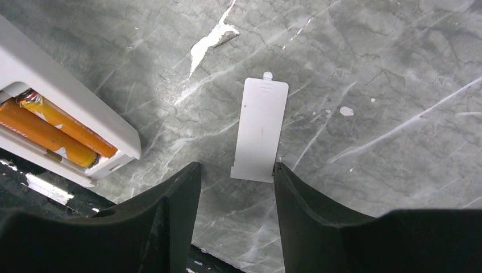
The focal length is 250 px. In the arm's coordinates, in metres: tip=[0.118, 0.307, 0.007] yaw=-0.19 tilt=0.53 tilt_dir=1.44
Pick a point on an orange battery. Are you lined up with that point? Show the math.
Orange battery: pixel (30, 99)
Spot straight below the gripper: (236, 164)
Error right in the picture ≈ -0.073 m
Error up in the picture ≈ 0.050 m
Picture right, in the arm's axes = (cos(yaw), sin(yaw)) = (cos(-0.19), sin(-0.19)) = (0.982, -0.189)
Picture up, in the arm's axes = (-sin(yaw), cos(yaw)) = (0.189, 0.982)
Move = error right × picture right + error up × picture up = -0.073 × (0.982, -0.189) + 0.050 × (0.189, 0.982) = (-0.062, 0.063) m
Target = tip + move = (0.118, 0.307) + (-0.062, 0.063) = (0.056, 0.370) m
Length of the move = √((-0.062)² + 0.063²) = 0.088 m
Lined up (within 0.02 m)? 0.088 ≥ 0.02, so no
